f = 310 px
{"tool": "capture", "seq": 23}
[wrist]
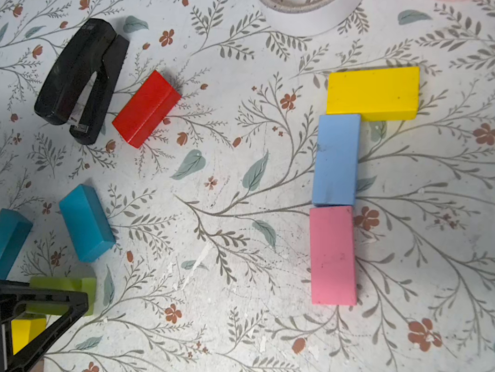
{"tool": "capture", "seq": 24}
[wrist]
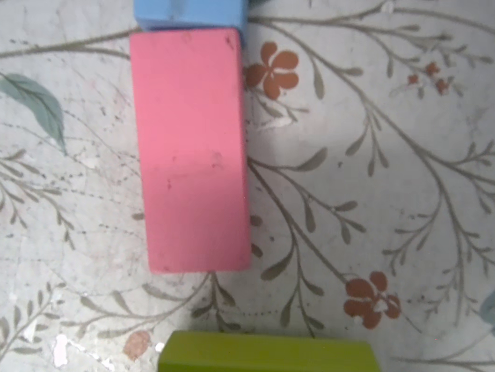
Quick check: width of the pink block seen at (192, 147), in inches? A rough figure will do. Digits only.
1
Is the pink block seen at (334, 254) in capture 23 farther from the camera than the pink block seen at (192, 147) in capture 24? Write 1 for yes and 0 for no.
1
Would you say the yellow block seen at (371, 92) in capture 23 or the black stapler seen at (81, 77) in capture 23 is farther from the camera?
black stapler
